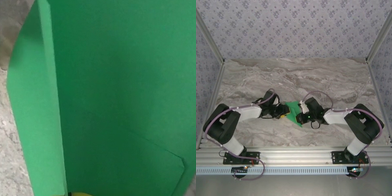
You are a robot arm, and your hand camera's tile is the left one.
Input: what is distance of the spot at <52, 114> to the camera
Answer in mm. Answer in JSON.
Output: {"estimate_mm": 112}
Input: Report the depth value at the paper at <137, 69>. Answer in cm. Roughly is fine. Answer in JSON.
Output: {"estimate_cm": 10}
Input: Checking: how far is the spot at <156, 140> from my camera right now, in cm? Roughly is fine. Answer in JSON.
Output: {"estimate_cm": 9}
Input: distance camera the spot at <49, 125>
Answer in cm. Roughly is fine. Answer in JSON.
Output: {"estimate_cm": 11}
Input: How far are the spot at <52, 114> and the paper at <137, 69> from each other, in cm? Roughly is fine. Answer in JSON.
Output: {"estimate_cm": 4}
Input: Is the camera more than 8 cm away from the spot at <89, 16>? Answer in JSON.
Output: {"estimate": true}
